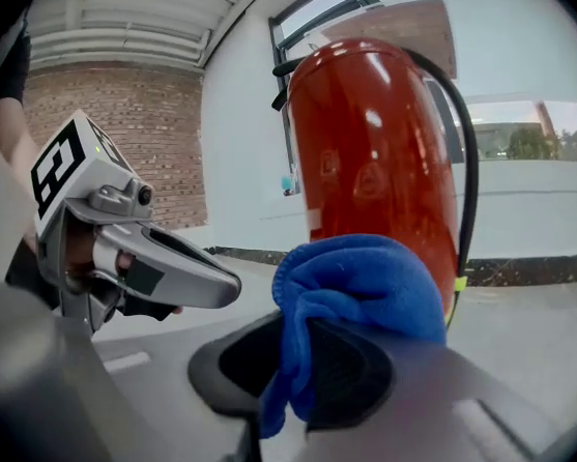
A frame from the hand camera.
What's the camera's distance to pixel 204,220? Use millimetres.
about 1683 millimetres
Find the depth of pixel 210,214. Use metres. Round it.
about 1.65 metres
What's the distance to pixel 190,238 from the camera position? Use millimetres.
about 1545 millimetres
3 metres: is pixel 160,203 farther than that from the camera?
no
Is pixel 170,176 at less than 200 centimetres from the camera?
yes
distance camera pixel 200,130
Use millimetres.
about 1604 millimetres
